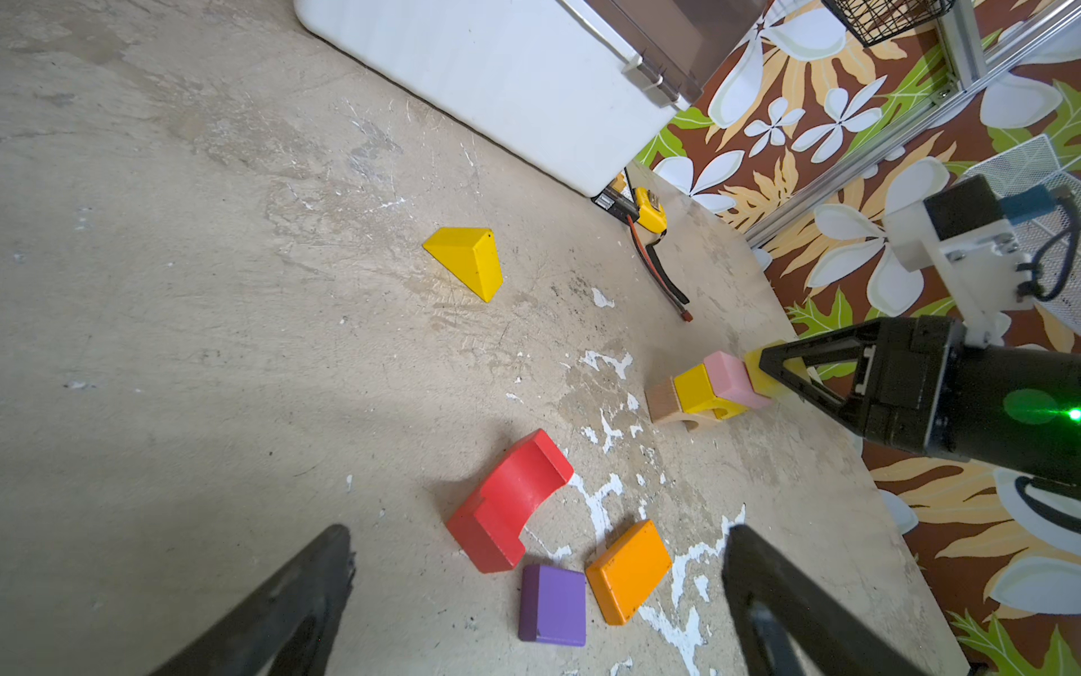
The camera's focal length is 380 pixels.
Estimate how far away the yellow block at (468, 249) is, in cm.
25.8
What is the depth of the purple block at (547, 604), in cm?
20.2
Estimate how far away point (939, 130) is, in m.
0.661
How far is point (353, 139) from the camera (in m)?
0.269
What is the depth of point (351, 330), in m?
0.202
